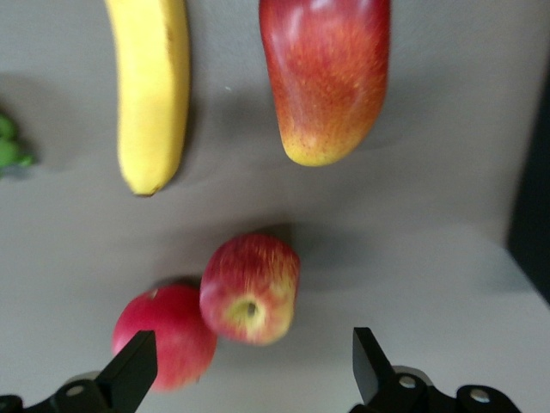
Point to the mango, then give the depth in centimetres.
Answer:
326,77, 15.4 cm
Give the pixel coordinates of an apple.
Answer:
250,288
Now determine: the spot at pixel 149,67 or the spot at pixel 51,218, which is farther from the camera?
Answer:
It's the spot at pixel 51,218.
